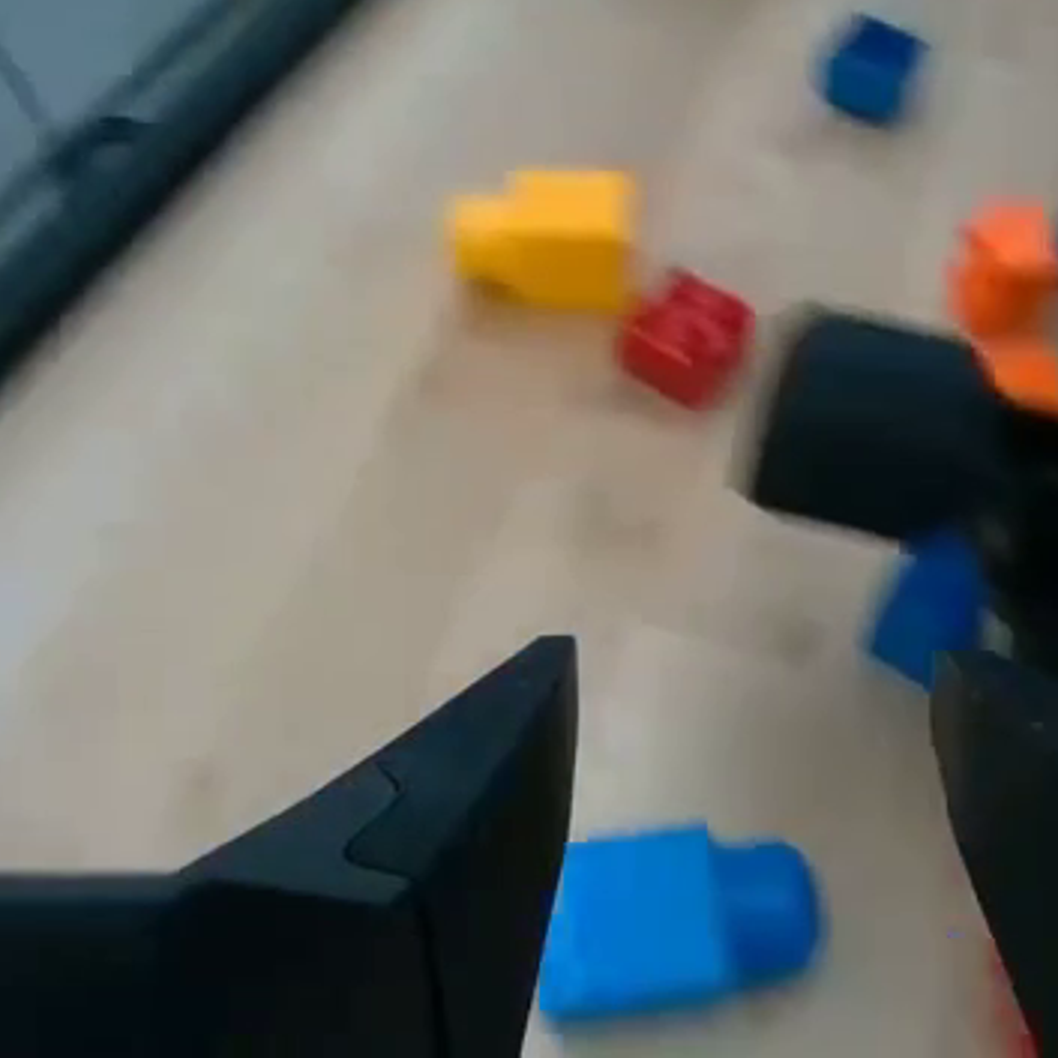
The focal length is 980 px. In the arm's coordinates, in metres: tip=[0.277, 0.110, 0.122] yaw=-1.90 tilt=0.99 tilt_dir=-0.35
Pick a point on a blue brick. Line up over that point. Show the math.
Blue brick: pixel (675, 915)
Spot straight below the gripper: (703, 933)
Error right in the image ≈ -0.006 m
Error up in the image ≈ 0.003 m
Image right, in the arm's axes = (cos(yaw), sin(yaw)) = (cos(-1.90), sin(-1.90)) = (-0.323, -0.946)
Image up, in the arm's axes = (-sin(yaw), cos(yaw)) = (0.946, -0.323)
Move = error right × image right + error up × image up = -0.006 × (-0.323, -0.946) + 0.003 × (0.946, -0.323) = (0.005, 0.005) m
New position = tip + move = (0.277, 0.110) + (0.005, 0.005) = (0.282, 0.115) m
Length of the move = √(0.005² + 0.005²) = 0.007 m
Lined up before moving (within 0.02 m)? 0.007 < 0.02, so yes
